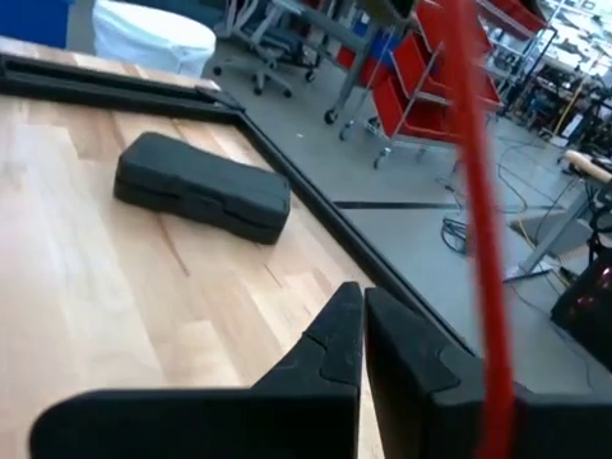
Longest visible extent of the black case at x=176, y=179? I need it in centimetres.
approximately 15.4cm
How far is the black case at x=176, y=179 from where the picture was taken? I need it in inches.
approximately 14.4in
